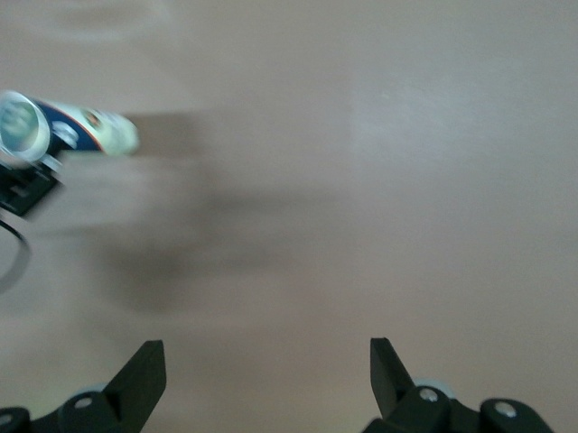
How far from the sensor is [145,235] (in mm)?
649

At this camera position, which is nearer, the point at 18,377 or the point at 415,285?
the point at 415,285

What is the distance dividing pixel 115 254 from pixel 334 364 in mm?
463

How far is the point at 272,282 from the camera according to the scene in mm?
630

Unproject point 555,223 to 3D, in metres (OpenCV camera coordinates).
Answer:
(0.416, 0.008, 0.543)

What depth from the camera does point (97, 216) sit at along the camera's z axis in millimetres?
656

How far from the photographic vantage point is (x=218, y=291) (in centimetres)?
64.9

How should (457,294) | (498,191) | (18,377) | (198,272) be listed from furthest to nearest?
(18,377) → (198,272) → (457,294) → (498,191)

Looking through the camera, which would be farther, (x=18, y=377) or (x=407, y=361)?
(x=18, y=377)

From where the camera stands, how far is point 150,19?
579 millimetres

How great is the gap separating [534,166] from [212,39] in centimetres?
54.9

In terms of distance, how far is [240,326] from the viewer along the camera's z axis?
0.66 metres

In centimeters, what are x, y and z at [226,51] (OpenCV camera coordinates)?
(-10.7, -27.4, 57.1)

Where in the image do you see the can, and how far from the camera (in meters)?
[68,131], 0.453 meters

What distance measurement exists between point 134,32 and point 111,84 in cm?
9.6

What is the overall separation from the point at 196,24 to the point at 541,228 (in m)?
0.65

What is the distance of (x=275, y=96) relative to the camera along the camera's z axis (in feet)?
1.88

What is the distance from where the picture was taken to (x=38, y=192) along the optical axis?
44.3 cm
